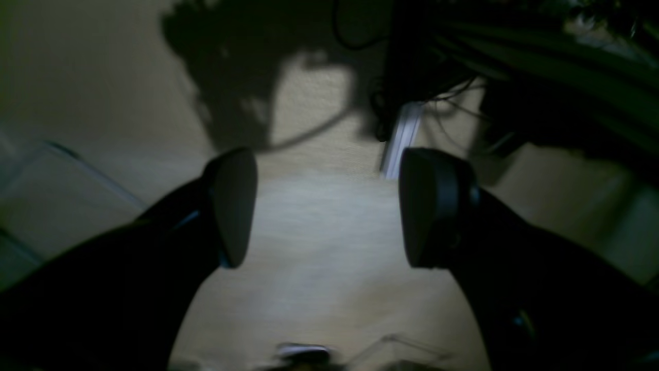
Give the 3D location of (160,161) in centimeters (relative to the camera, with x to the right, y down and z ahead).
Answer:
(-11.5, -1.8, 18.4)

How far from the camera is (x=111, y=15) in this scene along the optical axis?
0.459 ft

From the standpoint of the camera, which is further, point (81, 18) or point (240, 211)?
point (81, 18)

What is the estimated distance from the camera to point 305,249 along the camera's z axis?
231 millimetres

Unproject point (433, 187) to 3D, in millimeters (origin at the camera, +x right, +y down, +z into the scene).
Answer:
(27, 0, 77)

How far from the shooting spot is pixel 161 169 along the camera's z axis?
0.615 feet

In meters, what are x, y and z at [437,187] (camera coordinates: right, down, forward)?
(0.027, 0.000, 0.075)

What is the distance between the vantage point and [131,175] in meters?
0.189

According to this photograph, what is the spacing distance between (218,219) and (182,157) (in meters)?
0.127

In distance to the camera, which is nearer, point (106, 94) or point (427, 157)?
point (427, 157)

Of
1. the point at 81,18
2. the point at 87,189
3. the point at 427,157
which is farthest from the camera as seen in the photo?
the point at 87,189

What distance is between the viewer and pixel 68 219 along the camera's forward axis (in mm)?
205

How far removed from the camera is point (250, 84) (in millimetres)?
161

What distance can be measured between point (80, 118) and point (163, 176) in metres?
0.056

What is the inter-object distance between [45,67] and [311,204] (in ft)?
0.566

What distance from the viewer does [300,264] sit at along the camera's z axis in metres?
0.241

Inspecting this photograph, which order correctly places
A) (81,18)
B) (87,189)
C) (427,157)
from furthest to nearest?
(87,189) → (81,18) → (427,157)

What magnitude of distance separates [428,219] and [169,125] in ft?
0.541

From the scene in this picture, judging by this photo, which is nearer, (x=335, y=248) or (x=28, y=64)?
(x=28, y=64)

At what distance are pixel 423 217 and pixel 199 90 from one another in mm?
146

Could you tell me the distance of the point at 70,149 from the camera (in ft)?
0.580

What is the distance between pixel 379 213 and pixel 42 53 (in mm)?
224

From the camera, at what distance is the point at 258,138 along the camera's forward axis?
17.9 centimetres
